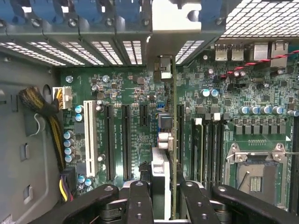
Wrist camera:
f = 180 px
1. For the log: distance between point 245,154 and the gpu @ 173,140?
A: 9.1 centimeters
B: 13.9 centimeters
B
2. Point 188,97 vs point 113,47: how much deeper into the scene is the first?
A: 8.5 centimeters
B: 41.1 centimeters
C: 18.7 centimeters
D: 3.9 centimeters
A
3. Give me the depth of point 228,81.
A: 14.5 centimeters
B: 21.4 centimeters
B
4. What is the distance between the camera and point 79,101?
A: 11.9 centimeters
B: 21.4 centimeters
B
